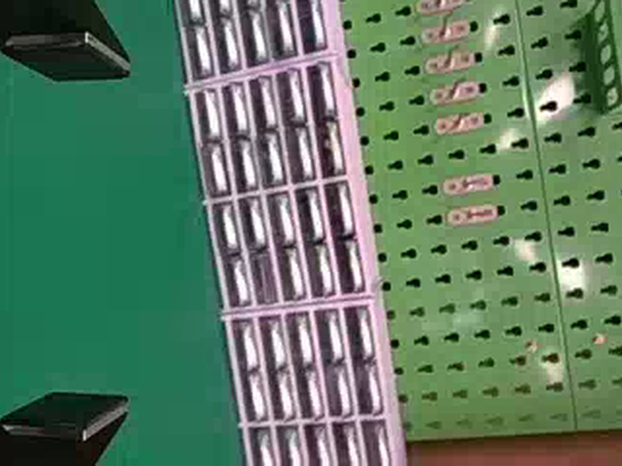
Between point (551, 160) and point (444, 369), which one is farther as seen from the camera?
point (444, 369)

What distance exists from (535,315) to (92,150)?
0.652 metres

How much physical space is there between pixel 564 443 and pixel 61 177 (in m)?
0.761

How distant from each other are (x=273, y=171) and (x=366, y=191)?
18.6cm

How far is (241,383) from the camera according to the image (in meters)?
0.604

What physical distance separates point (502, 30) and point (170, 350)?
672 mm

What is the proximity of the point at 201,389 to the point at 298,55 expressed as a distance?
0.460m

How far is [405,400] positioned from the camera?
70.3cm

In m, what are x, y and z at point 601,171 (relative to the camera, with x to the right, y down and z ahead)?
(0.448, -0.095, 0.619)

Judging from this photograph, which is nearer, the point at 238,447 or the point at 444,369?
the point at 238,447

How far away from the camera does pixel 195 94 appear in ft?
2.015

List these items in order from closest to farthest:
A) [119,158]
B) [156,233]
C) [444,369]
[119,158] < [156,233] < [444,369]

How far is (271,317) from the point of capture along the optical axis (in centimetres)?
59.1

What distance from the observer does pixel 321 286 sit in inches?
22.64

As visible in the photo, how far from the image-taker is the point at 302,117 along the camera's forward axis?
1.871 feet

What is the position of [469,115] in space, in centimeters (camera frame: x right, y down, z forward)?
(25.6, -19.0, 66.5)

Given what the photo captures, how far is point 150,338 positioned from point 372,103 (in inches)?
19.47

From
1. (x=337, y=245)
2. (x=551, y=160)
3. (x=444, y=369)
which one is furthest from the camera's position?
(x=444, y=369)

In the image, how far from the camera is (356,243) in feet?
1.848

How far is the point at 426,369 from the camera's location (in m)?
0.696

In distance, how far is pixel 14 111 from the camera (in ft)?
1.147

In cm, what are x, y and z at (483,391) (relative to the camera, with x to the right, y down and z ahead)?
(28.4, 26.1, 67.2)

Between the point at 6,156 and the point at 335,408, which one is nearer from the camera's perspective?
the point at 6,156
